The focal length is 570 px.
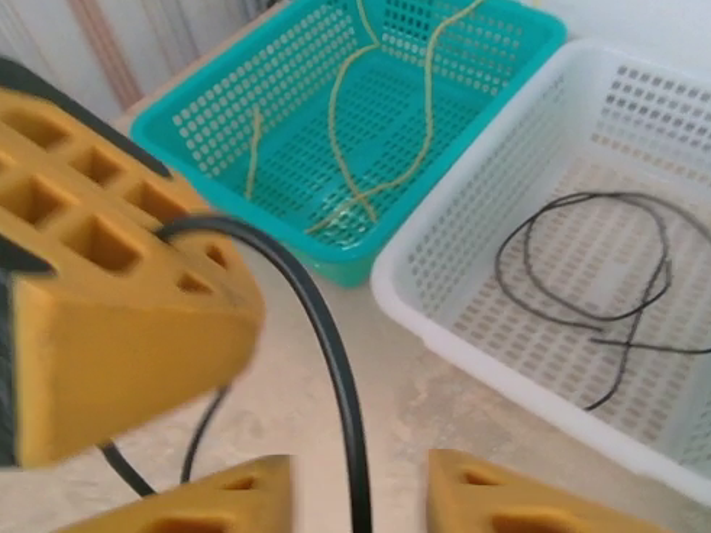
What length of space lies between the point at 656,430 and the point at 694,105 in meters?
0.283

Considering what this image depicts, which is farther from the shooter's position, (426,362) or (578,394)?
(426,362)

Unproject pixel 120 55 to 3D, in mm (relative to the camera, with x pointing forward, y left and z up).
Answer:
(723, 298, 268)

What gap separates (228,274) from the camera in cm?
10.4

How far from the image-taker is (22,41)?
0.622 meters

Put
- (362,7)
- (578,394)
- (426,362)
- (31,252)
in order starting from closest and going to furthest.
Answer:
(31,252) → (578,394) → (426,362) → (362,7)

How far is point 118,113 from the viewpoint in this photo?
0.759m

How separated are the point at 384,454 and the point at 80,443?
0.360 m

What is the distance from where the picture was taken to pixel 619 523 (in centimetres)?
6.8

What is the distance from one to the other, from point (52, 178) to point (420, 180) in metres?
0.362

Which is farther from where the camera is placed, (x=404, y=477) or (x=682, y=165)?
(x=682, y=165)

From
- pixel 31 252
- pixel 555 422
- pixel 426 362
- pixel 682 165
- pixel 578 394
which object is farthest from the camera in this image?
pixel 682 165

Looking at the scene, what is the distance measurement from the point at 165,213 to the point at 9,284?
4.2 cm

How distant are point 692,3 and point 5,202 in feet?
2.133

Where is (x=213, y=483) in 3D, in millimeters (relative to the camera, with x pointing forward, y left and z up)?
(80, 20, -30)

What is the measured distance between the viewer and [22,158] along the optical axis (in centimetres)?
9.1

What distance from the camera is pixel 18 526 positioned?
1.366 ft

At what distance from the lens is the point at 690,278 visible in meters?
0.478

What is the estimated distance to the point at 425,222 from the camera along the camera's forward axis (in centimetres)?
41.5

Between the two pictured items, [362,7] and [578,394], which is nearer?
[578,394]

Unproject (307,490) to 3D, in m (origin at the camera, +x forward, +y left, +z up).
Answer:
(0.413, 0.035, -0.163)

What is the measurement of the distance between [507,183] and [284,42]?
10.95 inches

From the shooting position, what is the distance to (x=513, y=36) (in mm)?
571
